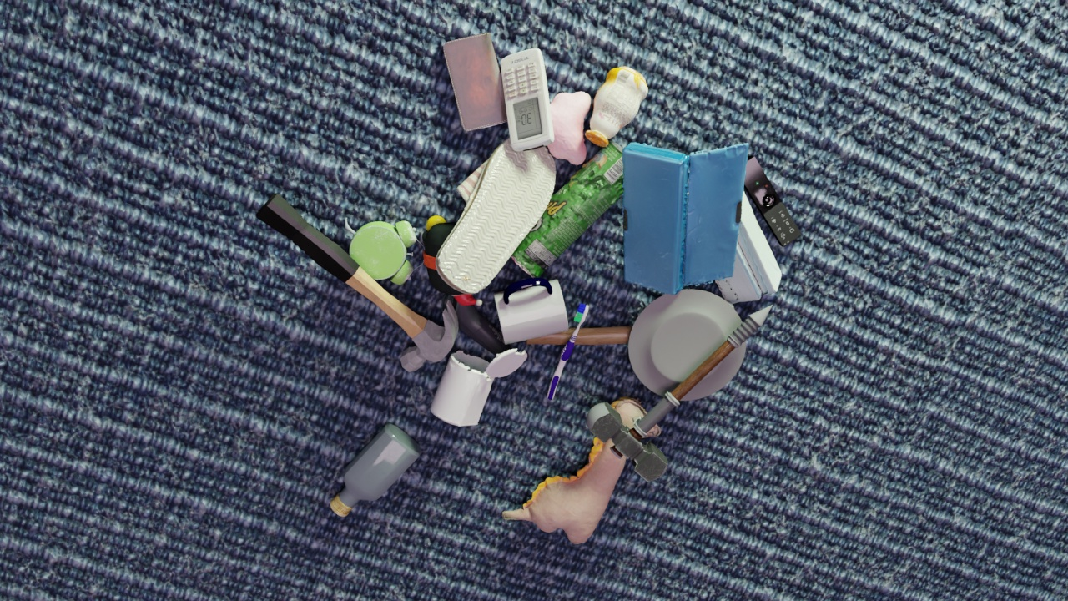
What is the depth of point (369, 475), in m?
1.180
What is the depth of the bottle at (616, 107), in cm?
107.0
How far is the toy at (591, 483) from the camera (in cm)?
122.7
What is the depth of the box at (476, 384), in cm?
114.9
